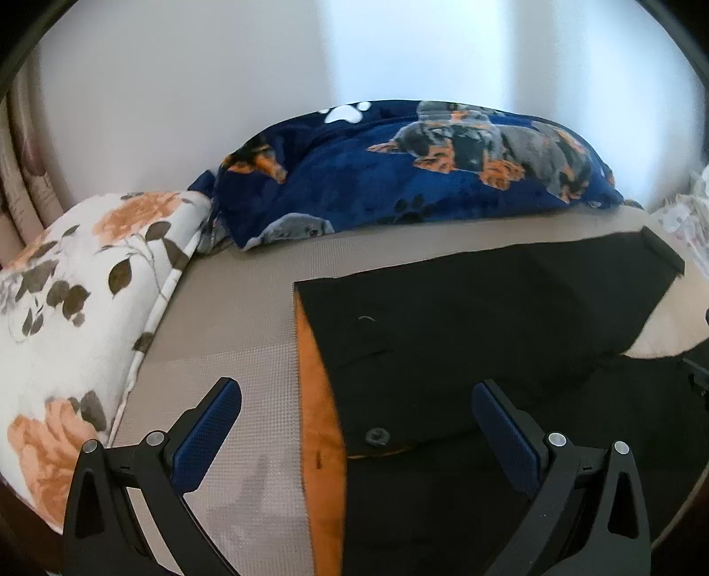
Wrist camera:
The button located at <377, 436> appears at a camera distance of seventeen centimetres.
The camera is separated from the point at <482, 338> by twenty-three centimetres.
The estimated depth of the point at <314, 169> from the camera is thirty-five centimetres.
